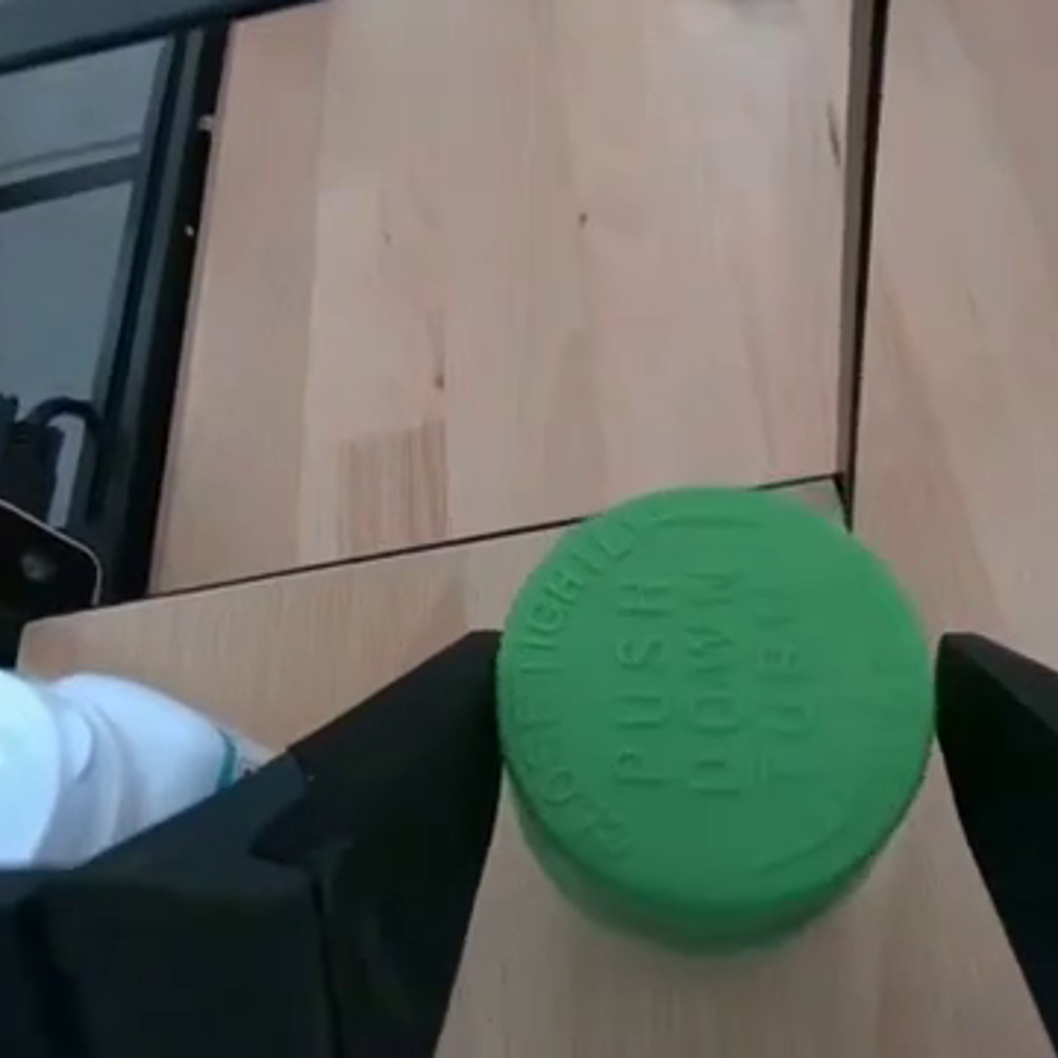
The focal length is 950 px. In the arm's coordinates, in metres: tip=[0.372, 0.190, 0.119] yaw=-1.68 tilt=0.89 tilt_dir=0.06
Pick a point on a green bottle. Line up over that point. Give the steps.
Green bottle: at (712, 715)
Going straight down, the gripper lands at: (730, 688)
Error right in the picture ≈ 0.001 m
Error up in the picture ≈ -0.009 m
Picture right, in the arm's axes = (cos(yaw), sin(yaw)) = (cos(-1.68), sin(-1.68)) = (-0.109, -0.994)
Picture up, in the arm's axes = (-sin(yaw), cos(yaw)) = (0.994, -0.109)
Move = error right * picture right + error up * picture up = 0.001 * (-0.109, -0.994) + (-0.009) * (0.994, -0.109) = (-0.009, 0.000) m
Goal = tip + move = (0.372, 0.190) + (-0.009, 0.000) = (0.363, 0.190) m
Length of the move = sqrt((-0.009)^2 + 0.000^2) = 0.009 m
Lined up to begin with (within 0.02 m)? 0.009 < 0.02, so yes
